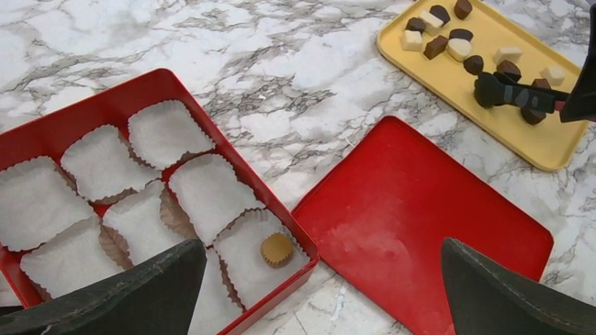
- Suppose the red lid stays put and the gripper edges right from the camera's view. Does the gap between them shrink? Return JSON.
- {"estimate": "yes"}
- If this photo were printed on thin paper and viewed from the back against a light, which side would the red lid be on, right or left? Return JSON.
- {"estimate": "left"}
